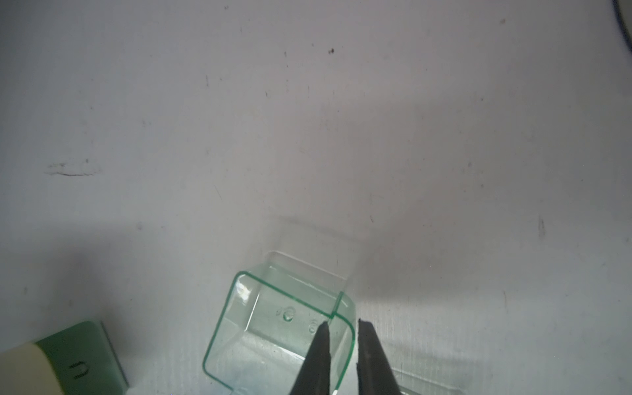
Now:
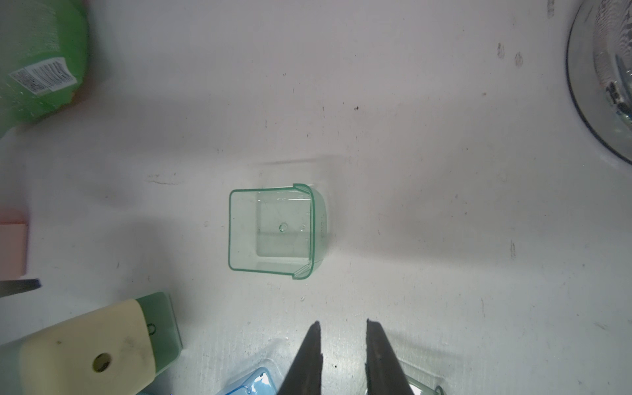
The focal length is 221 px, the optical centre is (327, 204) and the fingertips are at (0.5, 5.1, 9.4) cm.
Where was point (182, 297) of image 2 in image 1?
[119, 323]
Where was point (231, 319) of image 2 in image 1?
[189, 345]
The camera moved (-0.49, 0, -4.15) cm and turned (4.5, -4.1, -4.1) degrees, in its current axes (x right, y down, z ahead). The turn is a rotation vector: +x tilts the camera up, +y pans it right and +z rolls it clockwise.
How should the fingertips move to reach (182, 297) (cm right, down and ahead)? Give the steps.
In image 1: (119, 323)
Lens distortion: small
Corrected for the turn = (119, 323) rotated by (-4.5, 4.1, 4.1) degrees = (131, 323)
Parallax in x = 131 − 182 = -51 px
Pixels from centre = 131 − 327 = -196 px
Depth = (focal length × move right − pixels from centre × move ahead) ÷ parallax = (221 × (-0.49) − (-196) × (-4.15)) ÷ (-51) = (-108.29 − 813.4) ÷ (-51) = -921.69 ÷ (-51) = 18.1 cm
Right of the camera ≈ -11.9 cm
Down from the camera ≈ 7.1 cm
From the fingertips = (right, down, depth) − fingertips = (-11.9, 7.1, 18.1) − (0.5, 5.1, 9.4) = (-12.4, 2.0, 8.7) cm
Would the fingertips close on that exact spot? no
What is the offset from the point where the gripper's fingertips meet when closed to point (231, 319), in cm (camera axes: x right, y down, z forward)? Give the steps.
In image 1: (189, 345)
Lens distortion: small
Corrected for the turn = (189, 345) rotated by (-4.5, 4.1, 4.1) degrees = (193, 354)
Parallax in x = 193 − 231 = -38 px
Pixels from centre = 193 − 327 = -134 px
Depth = (focal length × move right − pixels from centre × move ahead) ÷ parallax = (221 × (-0.49) − (-134) × (-4.15)) ÷ (-38) = (-108.29 − 556.1) ÷ (-38) = -664.39 ÷ (-38) = 17.5 cm
Right of the camera ≈ -7.6 cm
Down from the camera ≈ 8.5 cm
From the fingertips = (right, down, depth) − fingertips = (-7.6, 8.5, 17.5) − (0.5, 5.1, 9.4) = (-8.1, 3.4, 8.1) cm
Would the fingertips close on that exact spot? no
